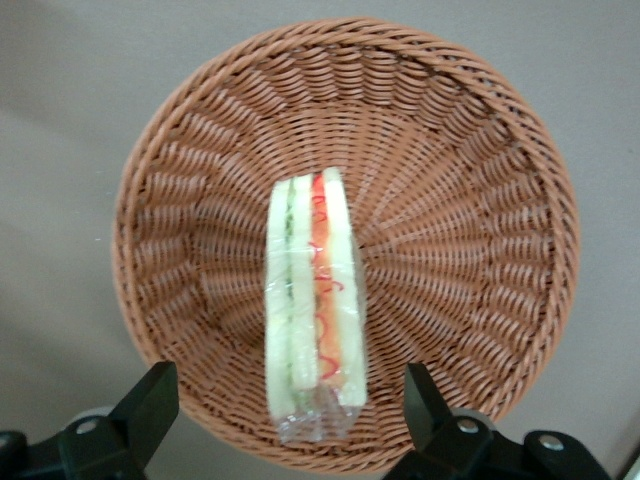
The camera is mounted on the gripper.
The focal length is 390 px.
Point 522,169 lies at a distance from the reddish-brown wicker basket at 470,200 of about 0.044 m.
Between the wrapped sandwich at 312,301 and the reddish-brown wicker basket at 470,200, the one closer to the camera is the wrapped sandwich.
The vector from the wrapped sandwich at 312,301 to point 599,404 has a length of 0.264 m.
